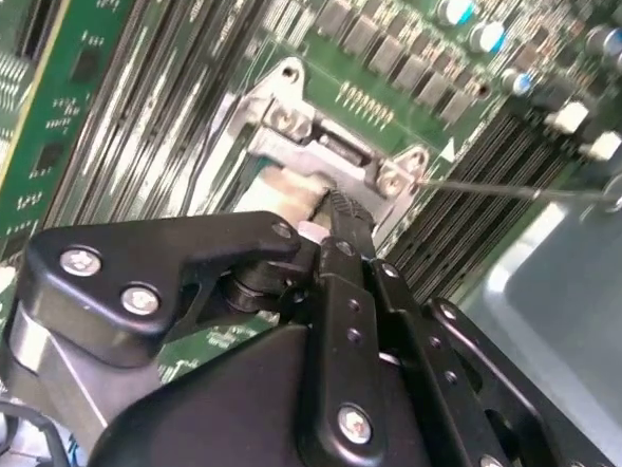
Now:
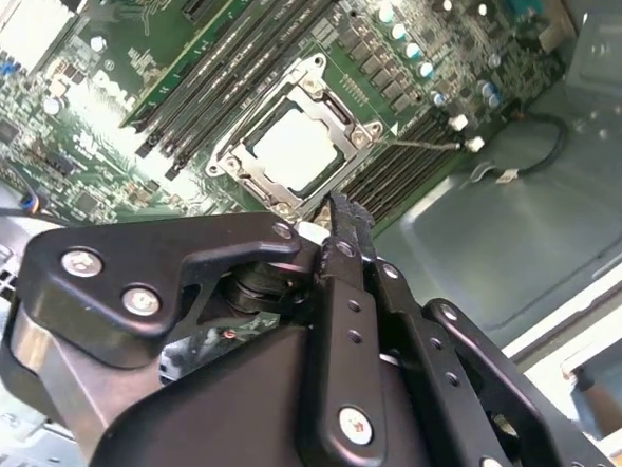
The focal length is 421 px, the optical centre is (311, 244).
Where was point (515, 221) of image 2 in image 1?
out of view
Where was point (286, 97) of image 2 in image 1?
[249, 151]
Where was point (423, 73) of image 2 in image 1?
[486, 44]
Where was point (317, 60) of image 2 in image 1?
[287, 73]
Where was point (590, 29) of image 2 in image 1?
out of view
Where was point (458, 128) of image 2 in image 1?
[570, 128]
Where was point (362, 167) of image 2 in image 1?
[406, 223]
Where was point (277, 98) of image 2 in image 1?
[234, 156]
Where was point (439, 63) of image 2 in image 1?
[512, 18]
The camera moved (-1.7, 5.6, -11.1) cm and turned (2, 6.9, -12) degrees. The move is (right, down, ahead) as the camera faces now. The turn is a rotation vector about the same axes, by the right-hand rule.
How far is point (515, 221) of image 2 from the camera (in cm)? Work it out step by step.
Match in image 1: out of view, so can't triangulate
Estimated depth ≈ 23.1 cm
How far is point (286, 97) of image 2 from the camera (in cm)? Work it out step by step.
Match in image 1: (249, 151)
Lens distortion: small
Corrected for the turn = (249, 151) rotated by (-2, -6.9, 12) degrees = (217, 148)
Parallax in x = 217 − 286 = -69 px
Pixels from centre = 217 − 311 = -94 px
Depth = (focal length × move right − pixels from centre × move ahead) ÷ parallax = (421 × (-1.7) − (-94) × (-11.1)) ÷ (-69) = (-715.7 − 1043.4) ÷ (-69) = -1759.1 ÷ (-69) = 25.5 cm
